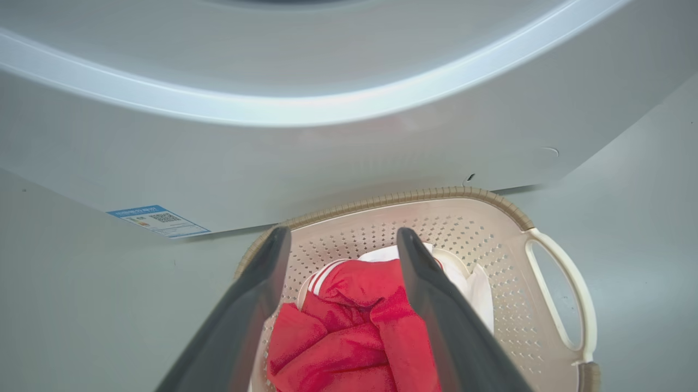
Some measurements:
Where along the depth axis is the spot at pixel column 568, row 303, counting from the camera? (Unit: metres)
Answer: 0.375
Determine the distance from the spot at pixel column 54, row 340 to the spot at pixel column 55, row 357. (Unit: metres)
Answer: 0.020
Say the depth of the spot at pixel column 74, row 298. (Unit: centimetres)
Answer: 30.4
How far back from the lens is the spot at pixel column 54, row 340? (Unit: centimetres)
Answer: 28.8
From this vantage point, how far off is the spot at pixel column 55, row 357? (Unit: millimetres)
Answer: 283
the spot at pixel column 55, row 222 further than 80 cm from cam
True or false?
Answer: False.
